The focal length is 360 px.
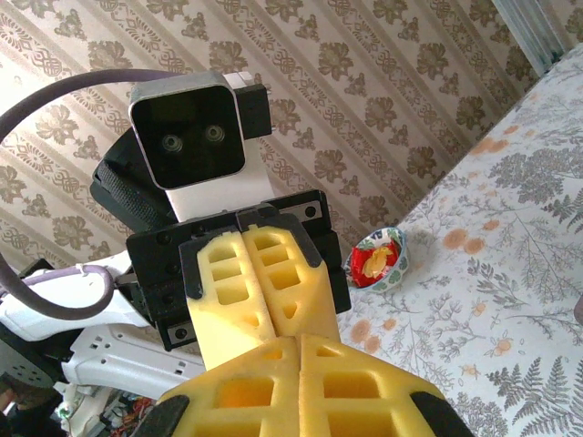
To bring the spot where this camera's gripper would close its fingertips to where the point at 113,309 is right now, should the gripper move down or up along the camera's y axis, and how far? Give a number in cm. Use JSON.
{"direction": "down", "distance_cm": 4.5}

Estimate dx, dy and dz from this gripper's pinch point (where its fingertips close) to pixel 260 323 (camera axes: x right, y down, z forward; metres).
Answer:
(-0.012, -0.003, 0.015)

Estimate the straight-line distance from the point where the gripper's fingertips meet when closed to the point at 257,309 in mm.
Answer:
24

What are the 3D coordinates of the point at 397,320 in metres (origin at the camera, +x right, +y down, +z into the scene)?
(0.150, 0.148, 0.515)

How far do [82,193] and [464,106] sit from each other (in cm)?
76.2

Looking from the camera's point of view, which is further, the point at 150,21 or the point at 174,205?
the point at 150,21

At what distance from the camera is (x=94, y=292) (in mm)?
311

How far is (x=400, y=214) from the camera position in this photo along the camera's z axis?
766mm

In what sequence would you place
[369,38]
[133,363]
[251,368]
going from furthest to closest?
[369,38], [133,363], [251,368]

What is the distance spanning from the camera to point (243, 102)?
15.5 cm

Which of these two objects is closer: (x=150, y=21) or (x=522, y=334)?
(x=522, y=334)

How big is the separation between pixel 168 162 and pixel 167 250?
40mm

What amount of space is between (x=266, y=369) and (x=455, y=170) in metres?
0.671

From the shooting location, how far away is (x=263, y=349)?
0.268ft

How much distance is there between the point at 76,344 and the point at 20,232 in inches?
14.50

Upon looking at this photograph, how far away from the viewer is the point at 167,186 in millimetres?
159

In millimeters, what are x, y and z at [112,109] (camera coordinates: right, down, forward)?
(-316, -189, 614)

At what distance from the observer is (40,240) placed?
65.2 cm

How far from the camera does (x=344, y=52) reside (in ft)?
2.153

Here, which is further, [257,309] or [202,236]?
[202,236]

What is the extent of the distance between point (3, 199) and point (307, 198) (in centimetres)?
67.8

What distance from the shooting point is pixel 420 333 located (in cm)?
46.8

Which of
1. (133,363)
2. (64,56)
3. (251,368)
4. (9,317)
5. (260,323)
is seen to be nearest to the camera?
(251,368)

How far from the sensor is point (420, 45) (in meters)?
0.676

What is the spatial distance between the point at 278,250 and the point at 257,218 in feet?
0.083

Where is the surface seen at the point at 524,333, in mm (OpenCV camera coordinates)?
(241, 121, 369)

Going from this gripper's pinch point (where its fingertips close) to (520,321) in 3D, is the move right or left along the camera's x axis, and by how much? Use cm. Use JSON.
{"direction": "right", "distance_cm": 24.4}
